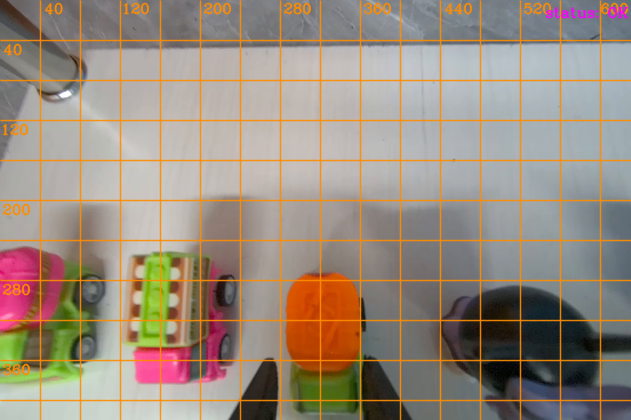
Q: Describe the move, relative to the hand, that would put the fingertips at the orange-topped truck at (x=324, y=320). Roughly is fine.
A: To get to the orange-topped truck at (x=324, y=320): 0.00 m to the right, 0.02 m up and 0.00 m forward.
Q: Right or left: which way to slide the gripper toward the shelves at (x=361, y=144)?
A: I'd say right.
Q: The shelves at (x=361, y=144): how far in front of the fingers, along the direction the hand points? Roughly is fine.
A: 0.08 m from the fingertips.
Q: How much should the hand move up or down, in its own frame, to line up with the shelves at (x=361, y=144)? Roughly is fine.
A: About 0.05 m up.
